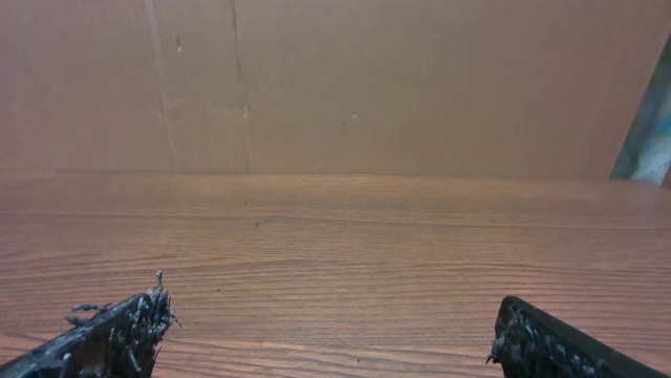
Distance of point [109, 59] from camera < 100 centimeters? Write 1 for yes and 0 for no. 1
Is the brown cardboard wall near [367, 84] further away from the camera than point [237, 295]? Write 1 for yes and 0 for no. 1
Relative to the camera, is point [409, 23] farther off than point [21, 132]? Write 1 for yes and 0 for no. 0
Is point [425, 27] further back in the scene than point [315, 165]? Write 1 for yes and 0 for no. 0
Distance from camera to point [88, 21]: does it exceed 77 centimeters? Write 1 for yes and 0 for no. 0
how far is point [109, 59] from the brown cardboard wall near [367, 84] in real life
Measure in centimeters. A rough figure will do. 44 centimeters
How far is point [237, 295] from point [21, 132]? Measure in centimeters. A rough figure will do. 60 centimeters
